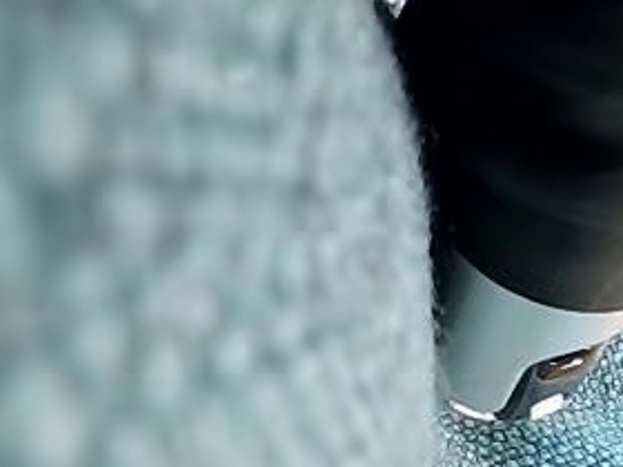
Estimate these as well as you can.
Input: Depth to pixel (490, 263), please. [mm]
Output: 78 mm
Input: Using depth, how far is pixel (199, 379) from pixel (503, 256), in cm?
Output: 4.0 cm
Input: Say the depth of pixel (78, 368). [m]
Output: 0.041 m
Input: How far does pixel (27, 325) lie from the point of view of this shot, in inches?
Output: 1.6 in
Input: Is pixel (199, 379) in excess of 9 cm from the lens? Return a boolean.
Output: false
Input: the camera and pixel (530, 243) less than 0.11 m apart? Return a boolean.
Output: true
